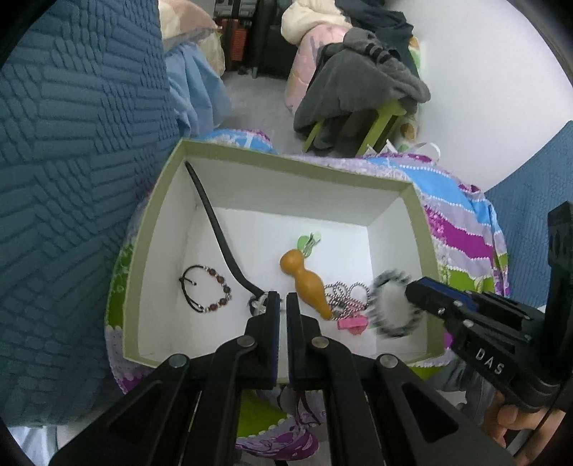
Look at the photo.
Q: Locate the box and estimate the distance from the camera (cm).
A: (286,168), 20 cm
